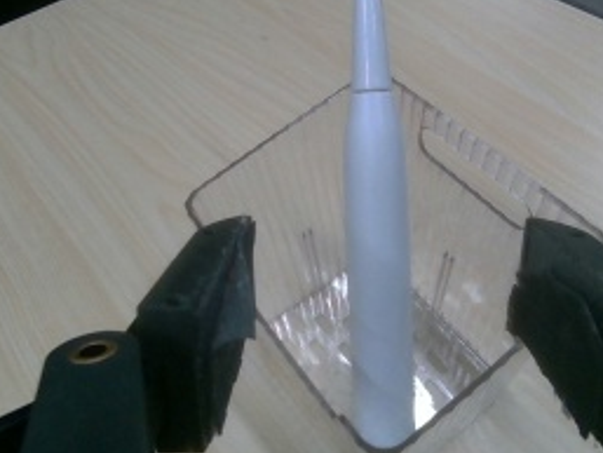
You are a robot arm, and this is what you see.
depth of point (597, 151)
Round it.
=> Approximately 31 centimeters.
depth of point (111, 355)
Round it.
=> Approximately 7 centimeters.
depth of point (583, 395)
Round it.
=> Approximately 7 centimeters.
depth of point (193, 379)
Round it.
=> Approximately 7 centimeters.
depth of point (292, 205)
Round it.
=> Approximately 22 centimeters.
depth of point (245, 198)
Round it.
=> Approximately 20 centimeters.
